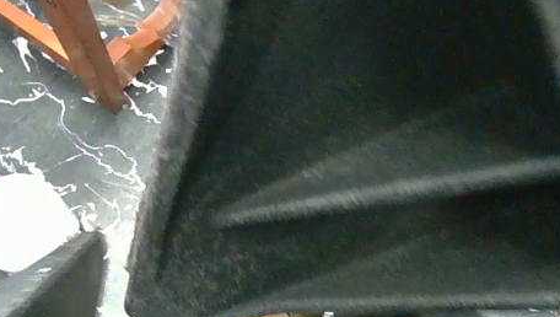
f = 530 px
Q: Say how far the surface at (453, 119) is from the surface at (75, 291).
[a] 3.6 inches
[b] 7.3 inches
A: a
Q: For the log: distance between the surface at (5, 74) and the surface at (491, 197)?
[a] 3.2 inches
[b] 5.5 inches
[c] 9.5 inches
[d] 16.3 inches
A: d
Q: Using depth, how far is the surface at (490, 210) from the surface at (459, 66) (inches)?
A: 0.9 inches
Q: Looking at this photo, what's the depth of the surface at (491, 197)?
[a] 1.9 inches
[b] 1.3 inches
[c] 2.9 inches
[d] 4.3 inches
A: c
